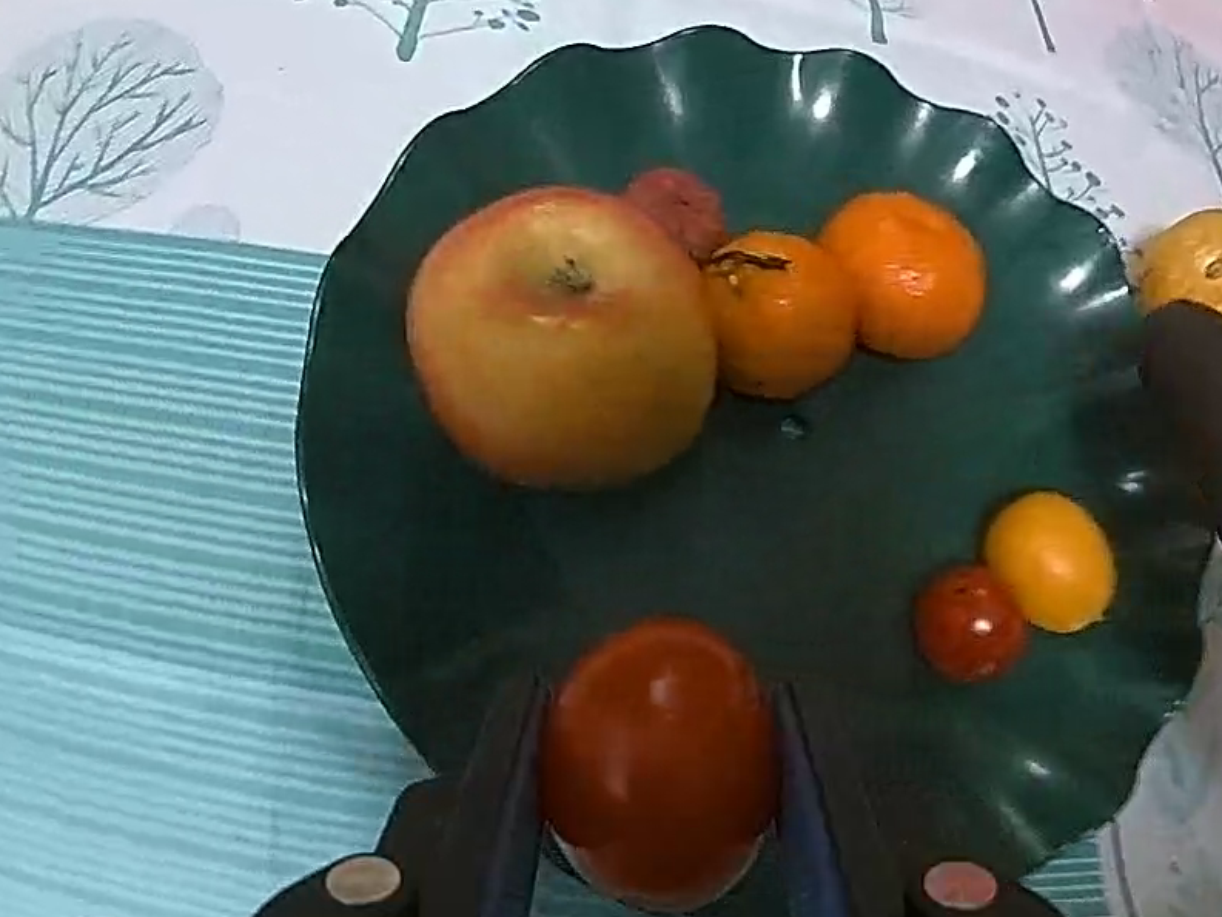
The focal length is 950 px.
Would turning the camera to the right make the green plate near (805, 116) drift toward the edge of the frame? No
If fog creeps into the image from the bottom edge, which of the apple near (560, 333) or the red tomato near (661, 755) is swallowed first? The red tomato
